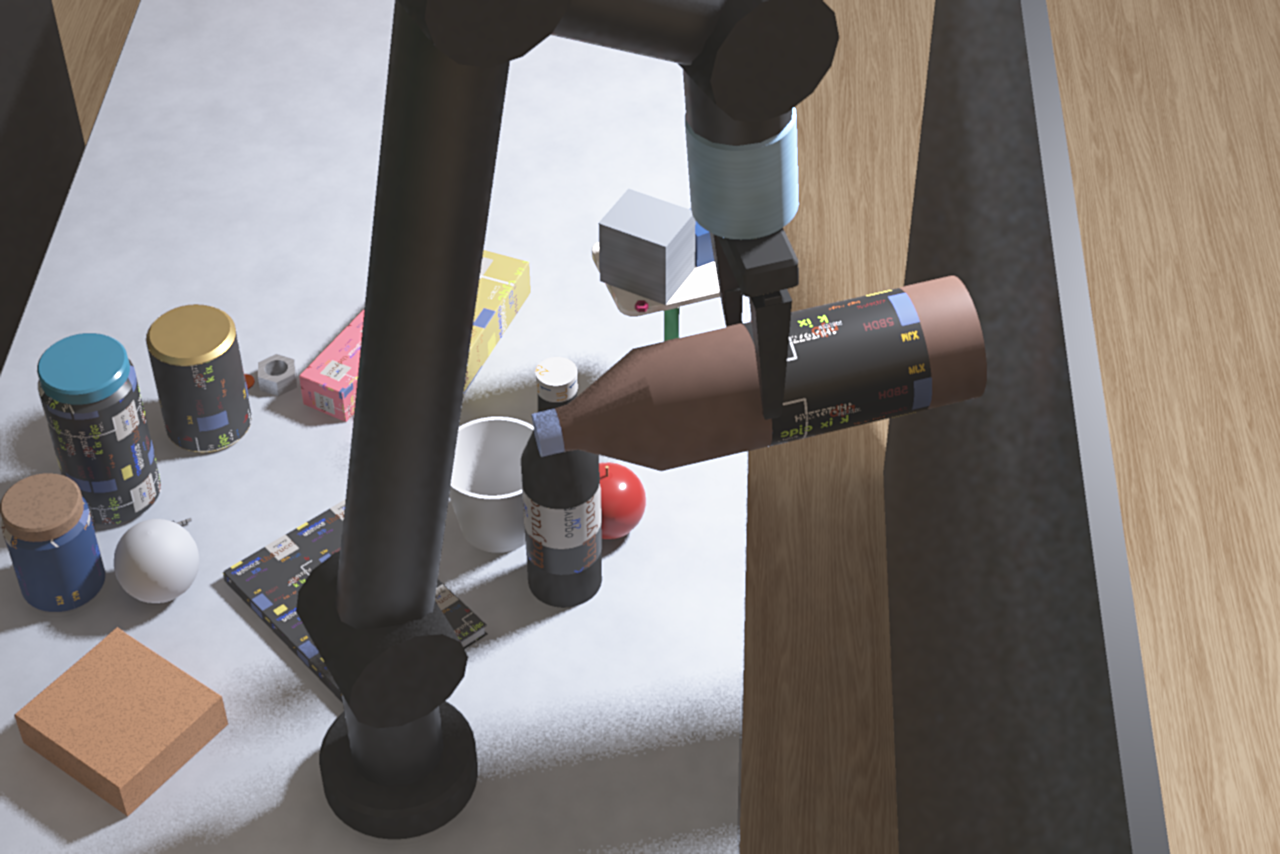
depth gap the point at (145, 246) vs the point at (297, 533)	0.9 ft
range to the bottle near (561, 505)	5.4 ft
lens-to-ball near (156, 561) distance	5.5 ft
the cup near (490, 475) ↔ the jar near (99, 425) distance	1.0 ft
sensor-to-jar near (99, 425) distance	5.6 ft
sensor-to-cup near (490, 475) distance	5.9 ft
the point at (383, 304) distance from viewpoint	4.2 ft
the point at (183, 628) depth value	5.6 ft
